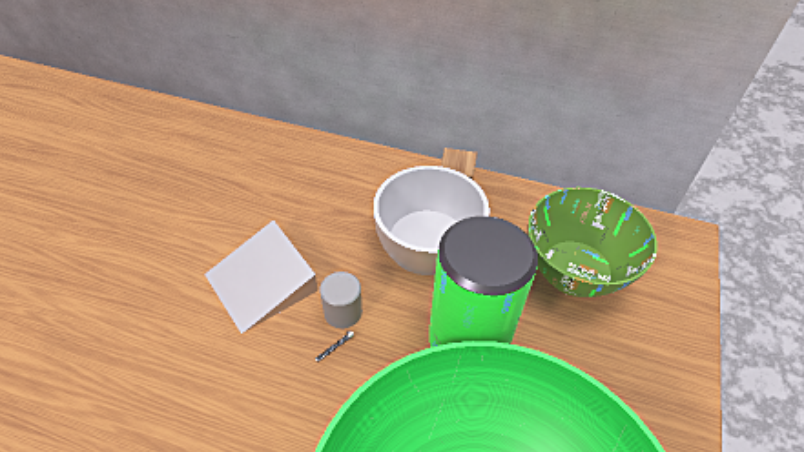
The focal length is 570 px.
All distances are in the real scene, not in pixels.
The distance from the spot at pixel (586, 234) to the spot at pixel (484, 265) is 20 cm.
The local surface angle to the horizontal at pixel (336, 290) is 1 deg.
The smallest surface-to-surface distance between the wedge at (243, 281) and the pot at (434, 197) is 6 cm.
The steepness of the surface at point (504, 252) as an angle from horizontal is 0 deg.
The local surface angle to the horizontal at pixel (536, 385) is 62 deg.
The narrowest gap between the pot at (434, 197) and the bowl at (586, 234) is 3 cm.
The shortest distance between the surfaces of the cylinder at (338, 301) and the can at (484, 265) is 6 cm.
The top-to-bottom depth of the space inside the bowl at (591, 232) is 5 cm.
